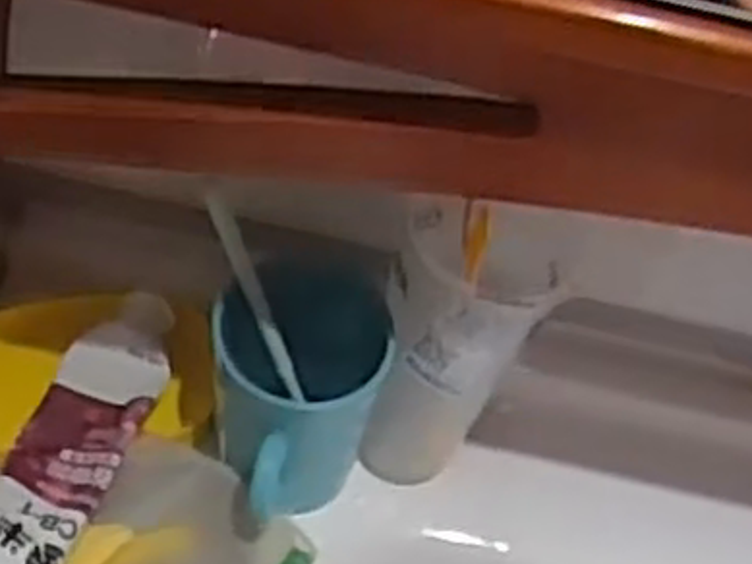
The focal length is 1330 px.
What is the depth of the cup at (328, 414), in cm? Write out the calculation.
Edge pixels: (302, 256), (302, 516)
Actual size: about 12.3 cm
Size in the image = 516 - 256 = 260 px
Distance = focal length * actual size / size in the image = 1330 * 12.3 / 260 = 62.9 cm
